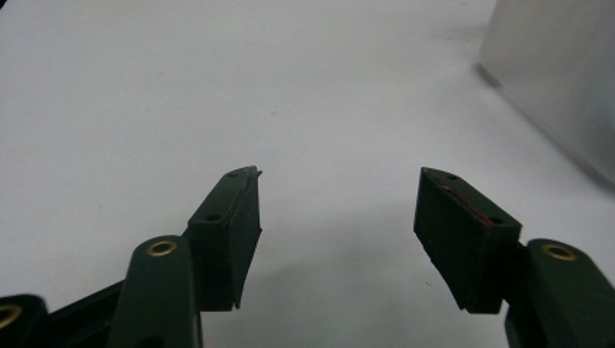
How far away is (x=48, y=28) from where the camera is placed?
229 mm

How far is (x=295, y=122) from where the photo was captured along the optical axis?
6.73 inches

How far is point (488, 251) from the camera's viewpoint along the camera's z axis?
0.069 metres

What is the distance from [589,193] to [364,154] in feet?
0.346

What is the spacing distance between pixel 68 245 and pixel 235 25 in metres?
0.188

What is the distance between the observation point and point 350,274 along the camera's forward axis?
11.8 centimetres

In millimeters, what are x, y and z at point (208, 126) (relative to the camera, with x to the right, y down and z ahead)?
(-53, -25, 167)

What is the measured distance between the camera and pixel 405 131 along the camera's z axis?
6.68 inches

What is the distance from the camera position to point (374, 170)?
151mm

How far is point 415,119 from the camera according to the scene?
176mm

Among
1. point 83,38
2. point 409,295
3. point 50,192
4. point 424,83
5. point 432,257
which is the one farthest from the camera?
point 83,38

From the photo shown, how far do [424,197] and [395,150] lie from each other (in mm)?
70

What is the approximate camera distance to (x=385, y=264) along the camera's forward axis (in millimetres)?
121

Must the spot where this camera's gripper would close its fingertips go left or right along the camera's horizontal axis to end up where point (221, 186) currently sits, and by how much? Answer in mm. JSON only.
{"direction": "left", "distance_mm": 33}

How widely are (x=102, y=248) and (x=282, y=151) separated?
86mm

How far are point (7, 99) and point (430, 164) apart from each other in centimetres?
23.3

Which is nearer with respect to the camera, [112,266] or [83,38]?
[112,266]

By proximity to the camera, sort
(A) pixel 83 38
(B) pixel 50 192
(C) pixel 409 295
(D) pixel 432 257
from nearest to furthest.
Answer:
(D) pixel 432 257, (C) pixel 409 295, (B) pixel 50 192, (A) pixel 83 38

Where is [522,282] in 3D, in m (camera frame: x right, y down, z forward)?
(0.045, 0.022, 0.065)

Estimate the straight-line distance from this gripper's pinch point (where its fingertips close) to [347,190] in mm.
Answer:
30

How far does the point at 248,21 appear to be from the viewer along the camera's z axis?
9.64 inches

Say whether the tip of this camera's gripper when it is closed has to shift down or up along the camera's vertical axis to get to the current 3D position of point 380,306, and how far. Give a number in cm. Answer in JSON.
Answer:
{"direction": "down", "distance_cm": 3.9}

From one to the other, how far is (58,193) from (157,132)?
0.051 m

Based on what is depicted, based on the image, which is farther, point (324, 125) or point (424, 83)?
point (424, 83)

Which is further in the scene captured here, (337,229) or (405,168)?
(405,168)

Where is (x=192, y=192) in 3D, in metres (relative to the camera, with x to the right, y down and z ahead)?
(-0.051, 0.008, 0.139)

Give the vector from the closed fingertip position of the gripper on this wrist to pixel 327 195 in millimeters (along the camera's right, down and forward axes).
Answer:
(-1, 2, 27)
